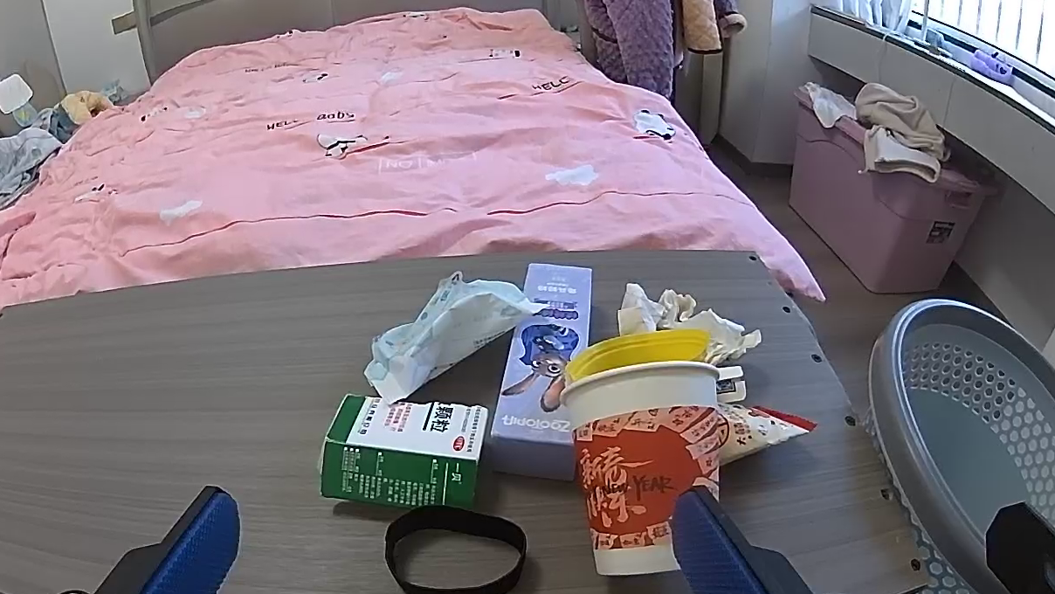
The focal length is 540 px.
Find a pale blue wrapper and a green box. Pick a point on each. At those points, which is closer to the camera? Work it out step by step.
Pale blue wrapper: at (444, 334), depth ≈ 30.3 cm
Green box: at (405, 456), depth ≈ 25.4 cm
Comparison: 25.4 < 30.3
Answer: green box
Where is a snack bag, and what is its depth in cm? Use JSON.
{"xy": [759, 434], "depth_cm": 24.1}
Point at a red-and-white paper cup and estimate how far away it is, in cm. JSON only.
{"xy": [641, 460], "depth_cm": 19.2}
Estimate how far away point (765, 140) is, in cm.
177.5
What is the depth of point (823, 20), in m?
1.32
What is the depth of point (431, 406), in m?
0.28
